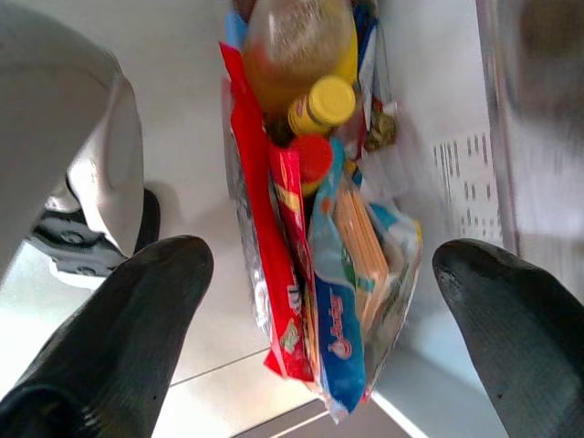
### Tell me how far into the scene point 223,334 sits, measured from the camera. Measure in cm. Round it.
Looks like 61 cm.

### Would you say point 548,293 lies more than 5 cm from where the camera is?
yes

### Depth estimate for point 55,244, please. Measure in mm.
Estimated at 288 mm.

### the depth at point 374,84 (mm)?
About 325 mm from the camera.

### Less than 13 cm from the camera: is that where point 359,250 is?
no

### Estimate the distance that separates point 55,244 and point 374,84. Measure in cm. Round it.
Close to 30 cm.

